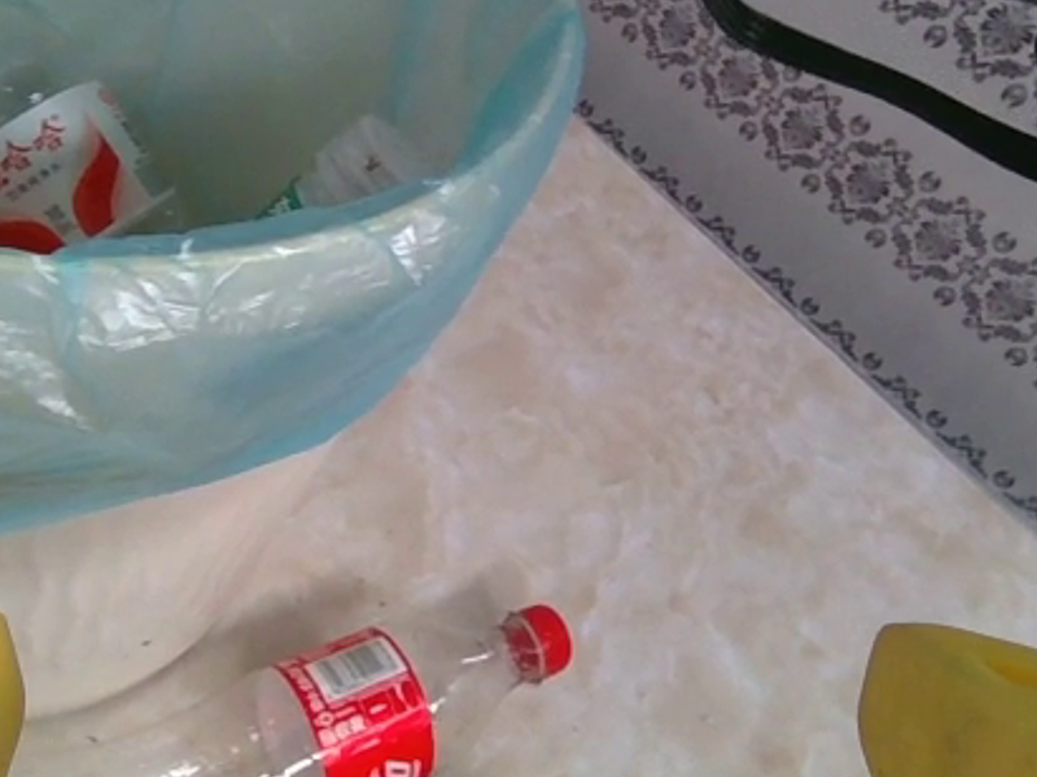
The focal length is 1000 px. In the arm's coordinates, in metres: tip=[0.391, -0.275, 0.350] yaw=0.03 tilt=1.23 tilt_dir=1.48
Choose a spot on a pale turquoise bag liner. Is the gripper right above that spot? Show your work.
Pale turquoise bag liner: pixel (23, 372)
Where the gripper would land: below the picture
Error right in the picture: about -0.053 m
Error up in the picture: about 0.061 m
Picture right, in the arm's axes = (cos(yaw), sin(yaw)) = (cos(0.03), sin(0.03)) = (1.000, 0.030)
Picture up, in the arm's axes = (-sin(yaw), cos(yaw)) = (-0.030, 1.000)
Move = error right * picture right + error up * picture up = -0.053 * (1.000, 0.030) + 0.061 * (-0.030, 1.000) = (-0.055, 0.059) m
New position = tip + move = (0.391, -0.275) + (-0.055, 0.059) = (0.336, -0.216) m
Length of the move = sqrt((-0.055)^2 + 0.059^2) = 0.081 m
Lined up (within 0.02 m)? 0.081 >= 0.02, so no
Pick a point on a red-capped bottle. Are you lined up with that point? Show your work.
Red-capped bottle: pixel (339, 730)
Where the gripper would land: below the picture
Error right in the picture: about 0.057 m
Error up in the picture: about 0.091 m
Picture right, in the arm's axes = (cos(yaw), sin(yaw)) = (cos(0.03), sin(0.03)) = (1.000, 0.030)
Picture up, in the arm's axes = (-sin(yaw), cos(yaw)) = (-0.030, 1.000)
Move = error right * picture right + error up * picture up = 0.057 * (1.000, 0.030) + 0.091 * (-0.030, 1.000) = (0.054, 0.093) m
New position = tip + move = (0.391, -0.275) + (0.054, 0.093) = (0.445, -0.182) m
Length of the move = sqrt(0.054^2 + 0.093^2) = 0.108 m
Lined up (within 0.02 m)? 0.108 >= 0.02, so no
